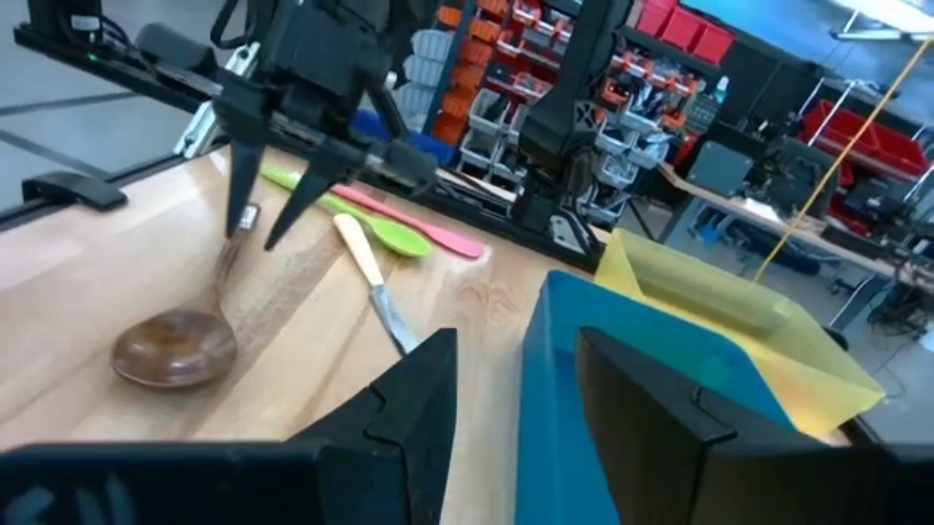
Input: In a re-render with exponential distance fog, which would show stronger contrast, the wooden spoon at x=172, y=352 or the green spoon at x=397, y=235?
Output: the wooden spoon
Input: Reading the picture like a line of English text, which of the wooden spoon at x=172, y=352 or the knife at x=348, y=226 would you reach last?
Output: the knife
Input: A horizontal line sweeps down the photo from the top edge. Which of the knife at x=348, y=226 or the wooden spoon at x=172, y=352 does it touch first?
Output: the knife
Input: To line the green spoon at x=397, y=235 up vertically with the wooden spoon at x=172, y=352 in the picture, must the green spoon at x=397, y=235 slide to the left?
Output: yes
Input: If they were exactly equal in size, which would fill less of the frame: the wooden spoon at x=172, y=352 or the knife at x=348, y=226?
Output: the knife
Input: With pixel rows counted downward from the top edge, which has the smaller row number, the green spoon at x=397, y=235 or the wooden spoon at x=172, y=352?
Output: the green spoon
